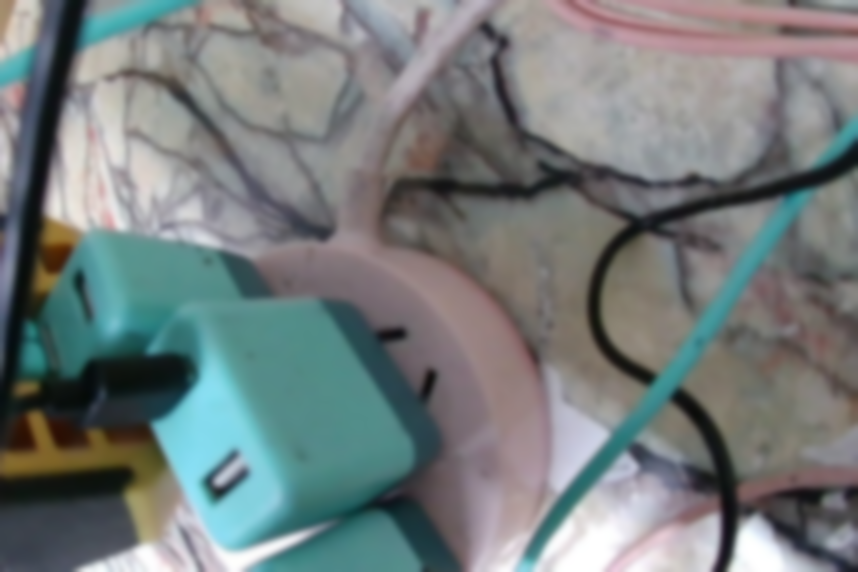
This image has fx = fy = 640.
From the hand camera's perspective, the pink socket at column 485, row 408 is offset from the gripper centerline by 0.002 m up.
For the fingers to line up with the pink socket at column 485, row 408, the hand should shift 0.024 m right.
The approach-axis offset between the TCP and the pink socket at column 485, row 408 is 0.032 m.
